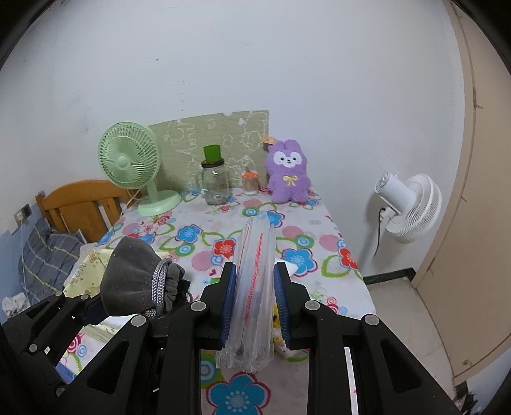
Q: I'm curious how wide the purple plush is. (Unit: cm) Digits only.
A: 12.0
Q: Looking at this photo, what's the depth of the purple plush (cm)? Digits only.
A: 59.1
Q: Along the viewing direction, how far away is the white floor fan (cm)? Digits only.
A: 53.6
